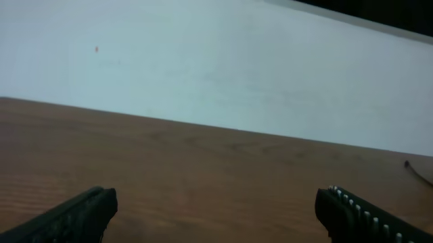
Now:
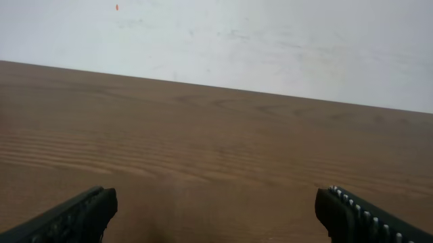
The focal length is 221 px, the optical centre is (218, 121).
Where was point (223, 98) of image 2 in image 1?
[194, 136]
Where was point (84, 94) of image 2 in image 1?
[54, 131]
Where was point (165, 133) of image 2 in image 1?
[136, 175]
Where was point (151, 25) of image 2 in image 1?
[127, 65]
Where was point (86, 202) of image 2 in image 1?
on the gripper
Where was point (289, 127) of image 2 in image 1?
[254, 166]
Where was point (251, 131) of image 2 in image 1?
[219, 171]
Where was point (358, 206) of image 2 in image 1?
on the gripper
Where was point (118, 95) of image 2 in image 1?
[89, 133]
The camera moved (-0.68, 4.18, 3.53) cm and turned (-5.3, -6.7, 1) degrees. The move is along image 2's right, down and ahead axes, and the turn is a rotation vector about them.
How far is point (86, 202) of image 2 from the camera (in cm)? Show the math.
Match in image 1: it moves with the camera, so can't triangulate
Estimated depth ≈ 7.9 cm
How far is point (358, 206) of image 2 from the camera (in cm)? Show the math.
Match in image 1: it moves with the camera, so can't triangulate
Estimated depth ≈ 7.4 cm
